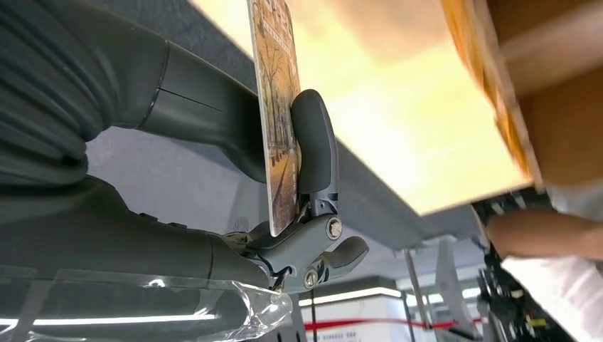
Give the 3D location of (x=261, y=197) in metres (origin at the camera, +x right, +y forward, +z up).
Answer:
(-0.159, 1.246, -0.089)

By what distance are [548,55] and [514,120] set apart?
5.0 centimetres

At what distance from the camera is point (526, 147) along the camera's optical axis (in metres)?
0.147

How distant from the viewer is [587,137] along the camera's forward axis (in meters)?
0.153

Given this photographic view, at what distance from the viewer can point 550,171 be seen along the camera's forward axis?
0.157 metres

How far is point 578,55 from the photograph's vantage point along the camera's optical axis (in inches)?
6.20

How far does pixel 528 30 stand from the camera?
116 mm

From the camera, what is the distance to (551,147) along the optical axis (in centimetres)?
16.0

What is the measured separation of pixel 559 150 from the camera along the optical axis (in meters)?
0.157

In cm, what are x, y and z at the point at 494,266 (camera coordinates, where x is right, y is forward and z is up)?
(108.8, 170.2, -51.4)

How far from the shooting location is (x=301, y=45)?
23.4 cm

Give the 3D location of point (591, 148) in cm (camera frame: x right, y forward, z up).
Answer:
(14.4, 15.0, 1.3)

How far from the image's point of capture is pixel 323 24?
0.220 m
